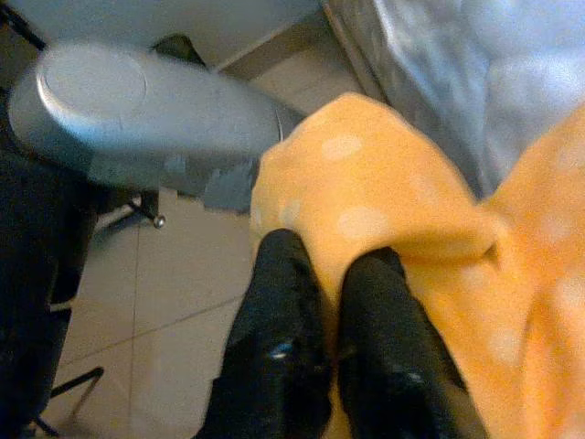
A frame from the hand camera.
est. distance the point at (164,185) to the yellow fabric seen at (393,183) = 18.2 cm.
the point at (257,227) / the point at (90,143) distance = 13.3 cm.
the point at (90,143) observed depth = 20.1 cm.
